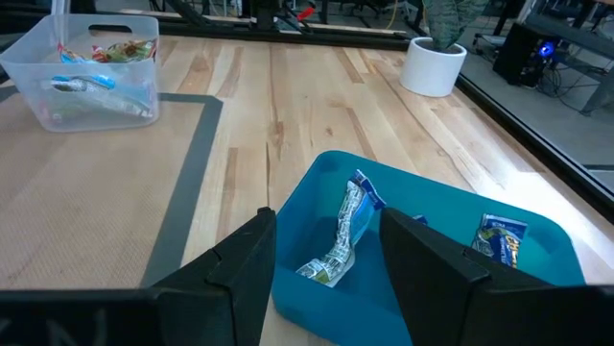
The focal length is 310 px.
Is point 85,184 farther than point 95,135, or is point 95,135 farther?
point 95,135

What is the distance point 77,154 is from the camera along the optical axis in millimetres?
329

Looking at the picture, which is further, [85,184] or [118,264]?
[85,184]

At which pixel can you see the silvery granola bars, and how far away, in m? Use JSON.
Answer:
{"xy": [343, 240], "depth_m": 0.225}

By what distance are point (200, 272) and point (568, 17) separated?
4362 mm

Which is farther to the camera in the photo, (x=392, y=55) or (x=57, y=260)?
(x=392, y=55)

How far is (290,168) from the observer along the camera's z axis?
1.139 ft

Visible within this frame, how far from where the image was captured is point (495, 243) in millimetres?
214

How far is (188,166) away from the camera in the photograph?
1.086ft

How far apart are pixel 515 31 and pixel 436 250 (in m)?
3.885

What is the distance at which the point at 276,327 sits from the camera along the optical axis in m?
0.210

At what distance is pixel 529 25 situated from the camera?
3.013m

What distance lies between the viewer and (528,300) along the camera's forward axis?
1.81 inches

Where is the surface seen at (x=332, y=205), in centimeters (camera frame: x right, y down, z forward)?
(2.5, 3.0, 28.2)

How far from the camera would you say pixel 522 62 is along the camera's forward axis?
2.999 m

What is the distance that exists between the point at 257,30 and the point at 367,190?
56.6 centimetres

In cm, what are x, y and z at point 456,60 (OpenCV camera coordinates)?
(24.8, -18.3, 50.7)

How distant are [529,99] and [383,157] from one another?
3.217 metres
